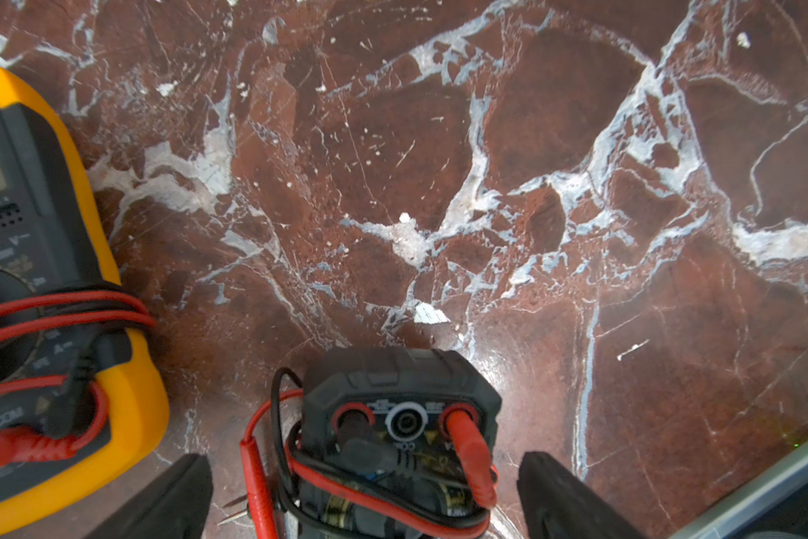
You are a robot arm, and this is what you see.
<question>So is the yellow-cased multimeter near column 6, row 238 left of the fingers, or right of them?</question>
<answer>left</answer>
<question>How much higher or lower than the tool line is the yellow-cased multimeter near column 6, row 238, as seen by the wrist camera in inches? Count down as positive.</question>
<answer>-2.1</answer>
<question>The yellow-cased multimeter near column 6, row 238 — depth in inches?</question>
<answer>4.1</answer>
